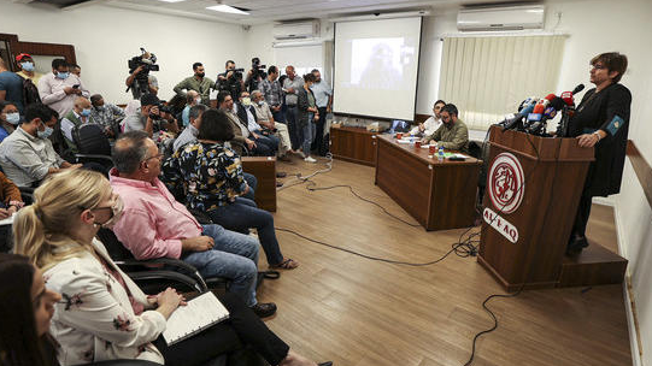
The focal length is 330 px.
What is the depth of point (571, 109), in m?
2.338
